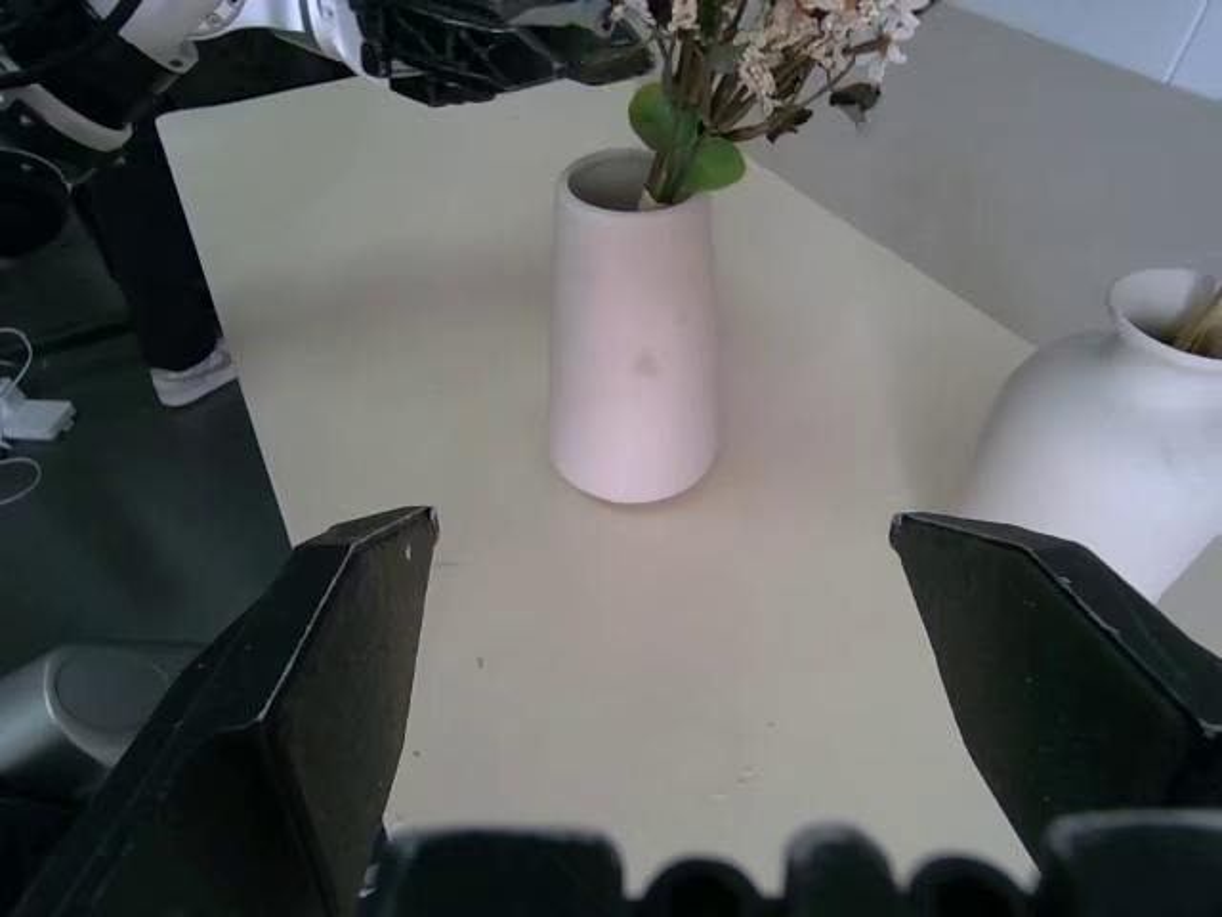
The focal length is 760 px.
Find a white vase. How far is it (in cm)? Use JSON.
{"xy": [634, 335], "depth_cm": 28.8}
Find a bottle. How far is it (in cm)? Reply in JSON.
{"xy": [1127, 438], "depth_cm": 22.1}
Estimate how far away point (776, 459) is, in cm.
37.4
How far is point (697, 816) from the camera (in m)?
0.26
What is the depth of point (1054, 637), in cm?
7.1
